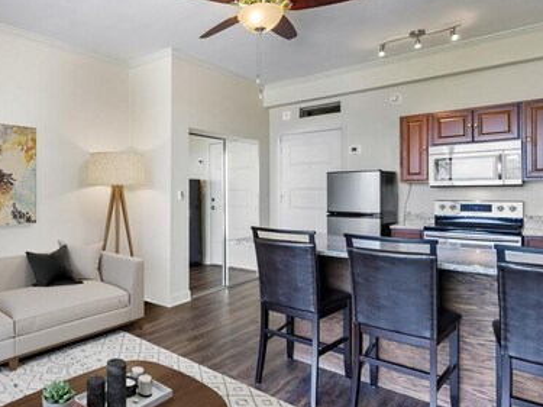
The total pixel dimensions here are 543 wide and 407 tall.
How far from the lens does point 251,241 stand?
121 inches

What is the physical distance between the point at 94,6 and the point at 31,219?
213 centimetres

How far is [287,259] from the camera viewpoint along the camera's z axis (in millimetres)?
2617

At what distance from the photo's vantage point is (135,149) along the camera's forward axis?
4642 mm

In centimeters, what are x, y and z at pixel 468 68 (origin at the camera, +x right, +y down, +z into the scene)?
(210, -151, 476)

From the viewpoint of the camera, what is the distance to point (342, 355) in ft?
9.93

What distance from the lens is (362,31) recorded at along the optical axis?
418 centimetres

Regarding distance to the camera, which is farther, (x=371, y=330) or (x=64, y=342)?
(x=64, y=342)

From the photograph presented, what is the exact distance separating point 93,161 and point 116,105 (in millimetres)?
898

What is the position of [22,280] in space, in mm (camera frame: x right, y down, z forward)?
(-2352, 728, 3329)

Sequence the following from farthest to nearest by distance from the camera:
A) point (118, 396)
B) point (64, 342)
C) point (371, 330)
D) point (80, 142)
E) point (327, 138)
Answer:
1. point (327, 138)
2. point (80, 142)
3. point (64, 342)
4. point (371, 330)
5. point (118, 396)

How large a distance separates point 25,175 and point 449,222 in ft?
15.3

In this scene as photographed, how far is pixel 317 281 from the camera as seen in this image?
8.44 feet

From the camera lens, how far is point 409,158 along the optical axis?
508 cm

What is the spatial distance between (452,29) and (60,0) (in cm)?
374

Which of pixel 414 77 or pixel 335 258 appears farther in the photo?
pixel 414 77

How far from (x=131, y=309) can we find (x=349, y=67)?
13.4 ft

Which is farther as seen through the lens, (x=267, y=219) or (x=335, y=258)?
(x=267, y=219)

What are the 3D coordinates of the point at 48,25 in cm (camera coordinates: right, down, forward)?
(-217, -174, 339)

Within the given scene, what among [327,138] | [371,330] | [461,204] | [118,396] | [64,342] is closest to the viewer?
[118,396]

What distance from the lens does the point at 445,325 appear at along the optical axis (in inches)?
93.2

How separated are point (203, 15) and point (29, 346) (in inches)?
124

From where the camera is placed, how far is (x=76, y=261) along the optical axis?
3563mm
